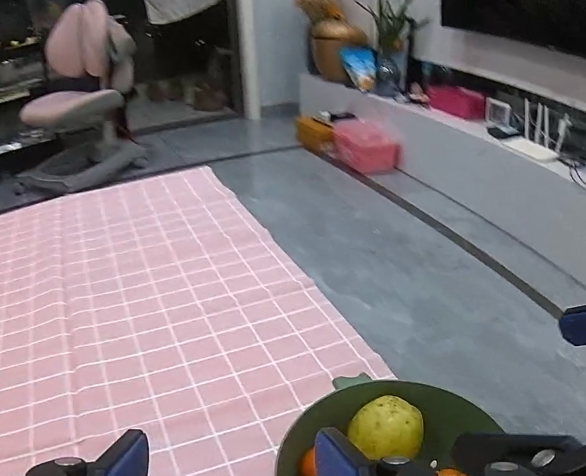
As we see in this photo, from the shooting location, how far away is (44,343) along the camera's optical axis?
567mm

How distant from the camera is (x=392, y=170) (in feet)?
7.274

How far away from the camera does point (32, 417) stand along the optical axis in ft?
1.499

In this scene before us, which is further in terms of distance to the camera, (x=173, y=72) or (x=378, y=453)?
(x=173, y=72)

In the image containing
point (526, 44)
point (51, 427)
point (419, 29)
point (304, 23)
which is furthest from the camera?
point (304, 23)

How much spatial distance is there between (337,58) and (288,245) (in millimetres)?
1325

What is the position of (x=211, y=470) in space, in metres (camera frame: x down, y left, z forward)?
(0.210, 0.072, 0.412)

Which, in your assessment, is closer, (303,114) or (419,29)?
(419,29)

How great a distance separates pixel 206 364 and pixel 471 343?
2.815 feet

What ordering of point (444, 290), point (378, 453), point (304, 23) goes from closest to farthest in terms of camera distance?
point (378, 453), point (444, 290), point (304, 23)

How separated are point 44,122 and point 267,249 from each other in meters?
1.698

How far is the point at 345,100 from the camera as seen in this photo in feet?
8.240

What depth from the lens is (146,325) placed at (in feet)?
1.976

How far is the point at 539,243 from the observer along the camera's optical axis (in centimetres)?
157.2

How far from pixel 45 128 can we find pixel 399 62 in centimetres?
167.6

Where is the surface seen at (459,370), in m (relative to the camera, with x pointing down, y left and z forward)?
(0.298, -0.399, 1.101)

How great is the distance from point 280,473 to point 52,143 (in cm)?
263.9

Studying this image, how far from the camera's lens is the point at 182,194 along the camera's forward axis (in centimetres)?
98.3

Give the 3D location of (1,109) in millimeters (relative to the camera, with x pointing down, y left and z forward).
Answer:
(-782, 1572, 2364)

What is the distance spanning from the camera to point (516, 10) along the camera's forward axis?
1.566 m

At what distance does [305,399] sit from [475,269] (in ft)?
3.777

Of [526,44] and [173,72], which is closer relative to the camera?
[526,44]

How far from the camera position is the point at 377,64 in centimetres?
234.1
